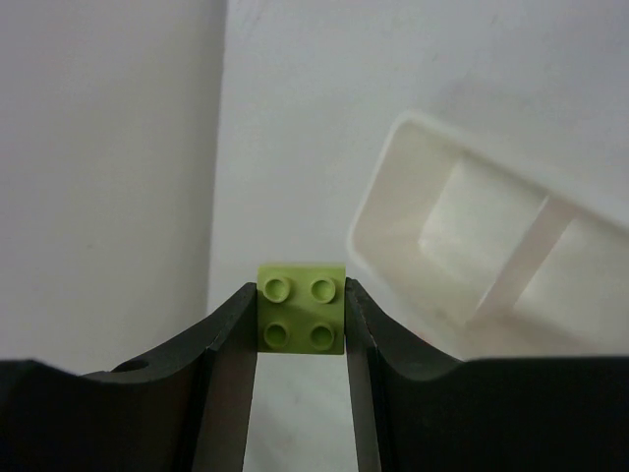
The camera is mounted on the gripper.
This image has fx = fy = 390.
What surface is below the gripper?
A plain, pale grey-white surface.
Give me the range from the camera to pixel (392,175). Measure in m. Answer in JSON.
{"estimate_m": 0.237}
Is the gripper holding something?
Yes, it is.
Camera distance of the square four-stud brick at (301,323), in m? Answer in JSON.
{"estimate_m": 0.142}
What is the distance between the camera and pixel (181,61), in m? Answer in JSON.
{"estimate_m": 0.638}
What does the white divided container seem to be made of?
It seems to be made of plastic.
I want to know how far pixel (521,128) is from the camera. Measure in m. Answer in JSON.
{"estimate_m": 0.224}
